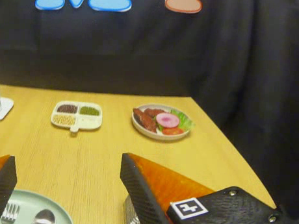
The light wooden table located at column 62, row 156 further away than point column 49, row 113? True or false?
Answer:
False.
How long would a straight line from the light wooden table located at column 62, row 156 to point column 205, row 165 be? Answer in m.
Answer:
~0.368 meters.
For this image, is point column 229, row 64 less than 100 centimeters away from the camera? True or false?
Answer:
True.
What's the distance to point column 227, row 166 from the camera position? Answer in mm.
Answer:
~551 millimeters.
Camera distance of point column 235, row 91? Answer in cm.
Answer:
~89.2 centimeters.
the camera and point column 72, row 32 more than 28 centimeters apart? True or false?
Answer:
True.
